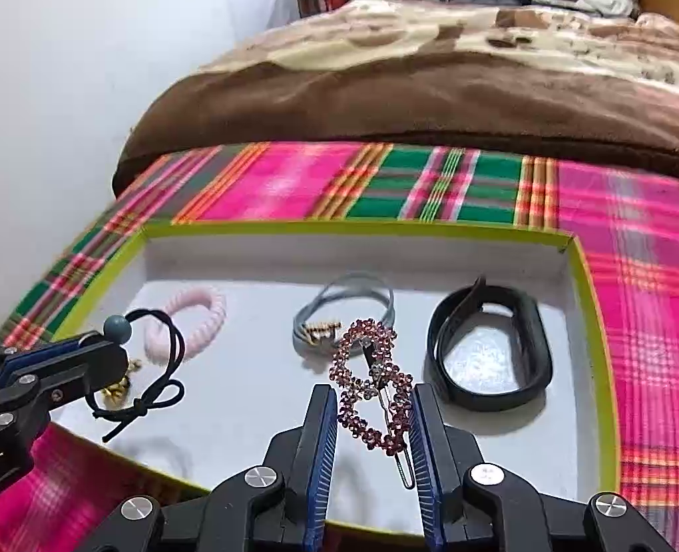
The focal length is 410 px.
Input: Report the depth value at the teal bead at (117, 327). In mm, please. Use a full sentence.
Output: From where the picture was taken, the teal bead at (117, 327) is about 157 mm away.
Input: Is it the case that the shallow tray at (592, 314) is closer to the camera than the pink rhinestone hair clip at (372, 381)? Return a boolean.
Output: False
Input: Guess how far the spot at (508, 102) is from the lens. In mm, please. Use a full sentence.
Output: The spot at (508, 102) sits 566 mm from the camera.
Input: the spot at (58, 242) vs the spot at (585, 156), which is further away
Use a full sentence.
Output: When the spot at (58, 242) and the spot at (585, 156) are compared by camera distance, the farther is the spot at (58, 242).
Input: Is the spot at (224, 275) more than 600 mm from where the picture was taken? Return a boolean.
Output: False
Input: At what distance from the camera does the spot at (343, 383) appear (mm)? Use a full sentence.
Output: Judging by eye, the spot at (343, 383) is 135 mm from the camera.
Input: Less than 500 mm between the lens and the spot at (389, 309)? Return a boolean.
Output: True
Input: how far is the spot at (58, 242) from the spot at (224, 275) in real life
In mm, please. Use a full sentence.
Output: Between the spot at (224, 275) and the spot at (58, 242), the distance is 1378 mm.
